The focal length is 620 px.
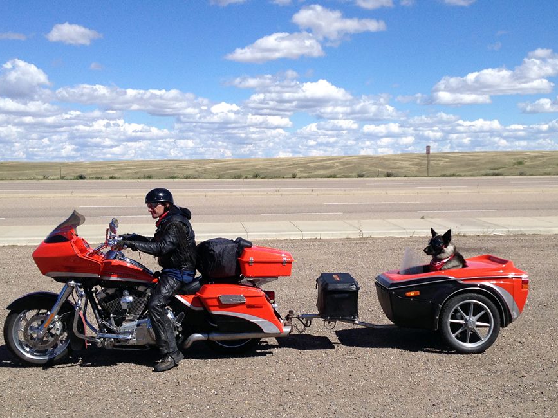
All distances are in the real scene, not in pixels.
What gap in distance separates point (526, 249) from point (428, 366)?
22.9 ft

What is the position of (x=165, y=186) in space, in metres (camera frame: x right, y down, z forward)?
(-5.83, -1.14, 31.97)

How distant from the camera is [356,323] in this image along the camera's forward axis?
20.8ft

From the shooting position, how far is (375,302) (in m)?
8.18

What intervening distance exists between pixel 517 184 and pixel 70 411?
102ft

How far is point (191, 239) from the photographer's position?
5.87 m

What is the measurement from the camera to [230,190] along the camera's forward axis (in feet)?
93.1

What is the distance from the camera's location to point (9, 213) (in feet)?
63.4

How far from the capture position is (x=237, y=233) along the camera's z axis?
543 inches

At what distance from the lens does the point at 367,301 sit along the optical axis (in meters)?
8.23

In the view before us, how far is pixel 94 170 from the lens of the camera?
74.3 meters

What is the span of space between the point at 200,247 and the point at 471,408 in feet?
9.30

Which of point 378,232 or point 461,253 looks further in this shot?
point 378,232

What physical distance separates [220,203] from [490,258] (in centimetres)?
1591

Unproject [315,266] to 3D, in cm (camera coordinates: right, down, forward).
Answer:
(61, 96, 1038)

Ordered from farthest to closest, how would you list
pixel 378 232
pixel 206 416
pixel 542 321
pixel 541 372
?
1. pixel 378 232
2. pixel 542 321
3. pixel 541 372
4. pixel 206 416

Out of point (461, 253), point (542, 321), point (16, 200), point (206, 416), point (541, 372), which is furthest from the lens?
point (16, 200)

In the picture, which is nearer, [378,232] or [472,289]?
[472,289]

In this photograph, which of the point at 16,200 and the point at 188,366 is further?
the point at 16,200

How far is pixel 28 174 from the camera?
65440mm

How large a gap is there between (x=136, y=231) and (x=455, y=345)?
31.3 feet

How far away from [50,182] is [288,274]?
1357 inches

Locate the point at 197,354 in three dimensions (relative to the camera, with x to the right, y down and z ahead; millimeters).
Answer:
(-819, 1472, 6274)
